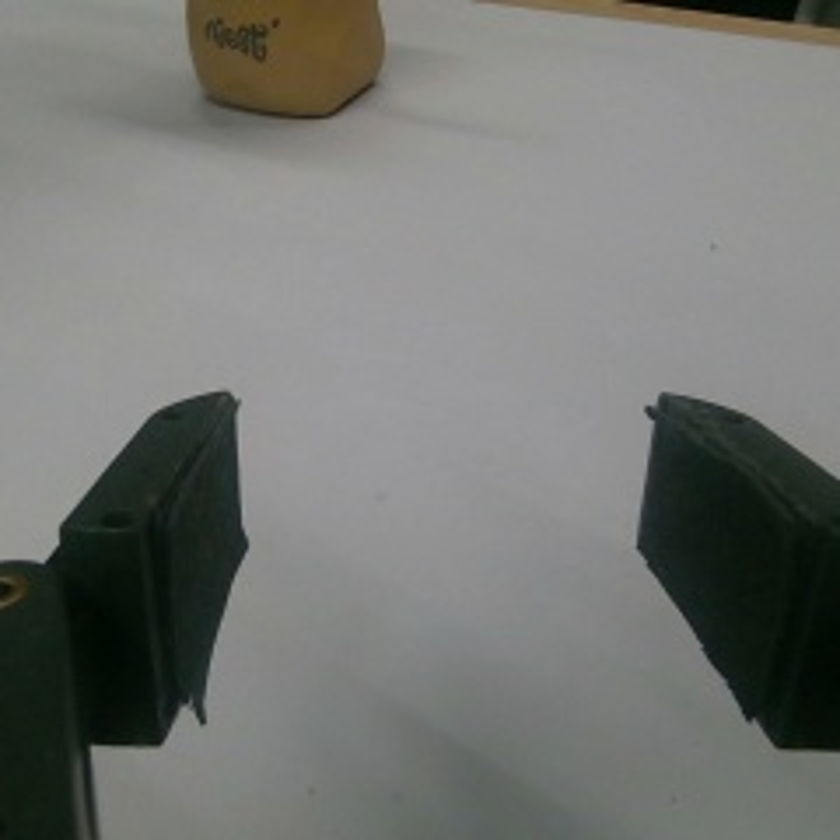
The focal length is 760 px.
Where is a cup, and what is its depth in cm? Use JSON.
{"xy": [285, 54], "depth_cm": 30.0}
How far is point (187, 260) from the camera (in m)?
0.25
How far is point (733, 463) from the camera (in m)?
0.08
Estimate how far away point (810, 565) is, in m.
0.07
